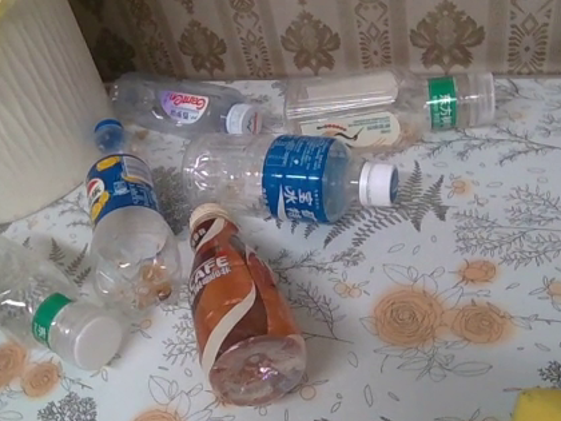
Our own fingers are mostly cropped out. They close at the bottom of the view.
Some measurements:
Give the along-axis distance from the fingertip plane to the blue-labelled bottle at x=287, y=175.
Around 27.3 centimeters.
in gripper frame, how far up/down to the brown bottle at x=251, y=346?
10.2 centimeters down.
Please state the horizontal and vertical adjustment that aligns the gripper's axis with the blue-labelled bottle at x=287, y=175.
3.0 centimeters to the right, 5.5 centimeters down.
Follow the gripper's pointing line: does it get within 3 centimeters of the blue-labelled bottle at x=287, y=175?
No.
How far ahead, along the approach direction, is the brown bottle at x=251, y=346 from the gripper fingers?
Around 14.7 centimeters.
